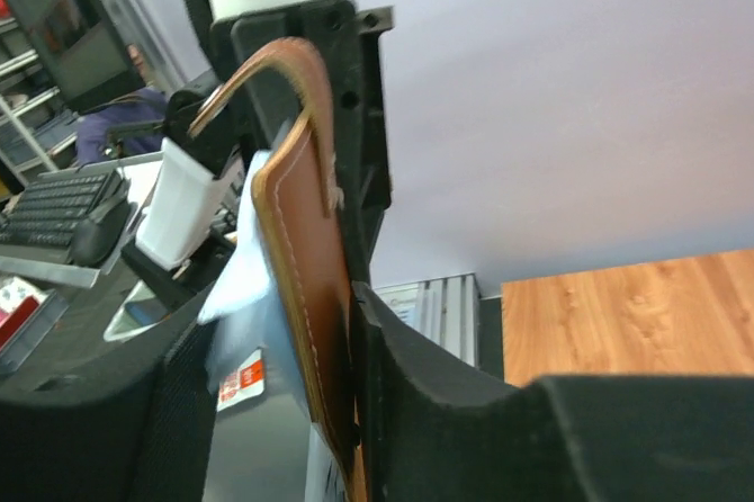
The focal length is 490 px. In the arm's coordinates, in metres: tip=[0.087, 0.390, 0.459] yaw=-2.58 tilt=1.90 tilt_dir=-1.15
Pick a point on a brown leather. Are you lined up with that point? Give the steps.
Brown leather: at (295, 193)
Spot straight below the gripper: below the picture
Offset right in the picture ≈ 0.019 m
Offset up in the picture ≈ -0.022 m, ignoring height (the point only appears above the landing spot because of the viewpoint)
Picture right, in the arm's axes = (cos(yaw), sin(yaw)) = (cos(-2.58), sin(-2.58)) = (-0.846, -0.533)
Picture up, in the arm's axes = (-sin(yaw), cos(yaw)) = (0.533, -0.846)
Move = offset right × picture right + offset up × picture up = 0.019 × (-0.846, -0.533) + (-0.022) × (0.533, -0.846) = (-0.028, 0.008) m
Goal = tip + move = (0.087, 0.390) + (-0.028, 0.008) = (0.059, 0.398) m
Length of the move = √((-0.028)² + 0.008²) = 0.029 m
Lined up (within 0.02 m)? 0.029 ≥ 0.02, so no
